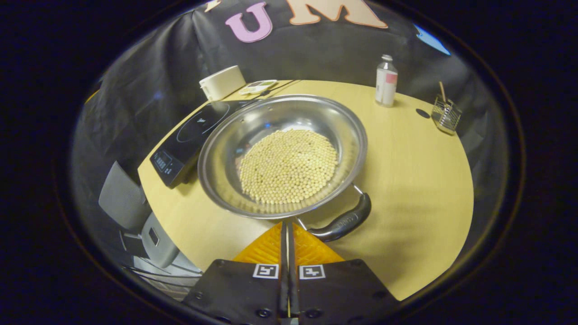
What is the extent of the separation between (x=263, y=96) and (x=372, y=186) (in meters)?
0.49

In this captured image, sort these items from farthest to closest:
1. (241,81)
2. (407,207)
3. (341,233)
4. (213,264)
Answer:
(241,81) > (407,207) > (341,233) > (213,264)

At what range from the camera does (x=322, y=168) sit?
22.1 cm

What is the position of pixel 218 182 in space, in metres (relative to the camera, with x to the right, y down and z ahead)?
(-0.108, 0.027, 0.201)

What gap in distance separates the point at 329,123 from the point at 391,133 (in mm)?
164

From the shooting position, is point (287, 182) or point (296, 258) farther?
point (287, 182)

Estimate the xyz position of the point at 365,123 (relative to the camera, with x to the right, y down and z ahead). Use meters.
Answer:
(0.182, -0.116, 0.301)

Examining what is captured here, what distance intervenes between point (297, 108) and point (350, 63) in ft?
1.29

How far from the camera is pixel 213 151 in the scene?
0.22m

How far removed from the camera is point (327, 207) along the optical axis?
0.20 meters

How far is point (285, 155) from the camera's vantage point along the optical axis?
9.88 inches

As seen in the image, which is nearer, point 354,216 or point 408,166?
point 354,216

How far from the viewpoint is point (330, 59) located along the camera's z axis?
0.40m

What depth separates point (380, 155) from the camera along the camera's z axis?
23.8 cm

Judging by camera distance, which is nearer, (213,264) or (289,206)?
(213,264)

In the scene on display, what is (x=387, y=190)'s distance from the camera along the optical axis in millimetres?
193

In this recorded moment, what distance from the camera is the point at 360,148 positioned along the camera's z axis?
16.8cm

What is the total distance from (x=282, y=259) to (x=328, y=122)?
24.2cm

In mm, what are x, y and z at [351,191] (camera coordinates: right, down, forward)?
(95, 43, 206)

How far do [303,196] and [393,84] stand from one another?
0.41m

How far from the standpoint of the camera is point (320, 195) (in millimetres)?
185

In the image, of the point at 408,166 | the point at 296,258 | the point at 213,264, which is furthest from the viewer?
the point at 408,166

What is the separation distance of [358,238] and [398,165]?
16.5 cm
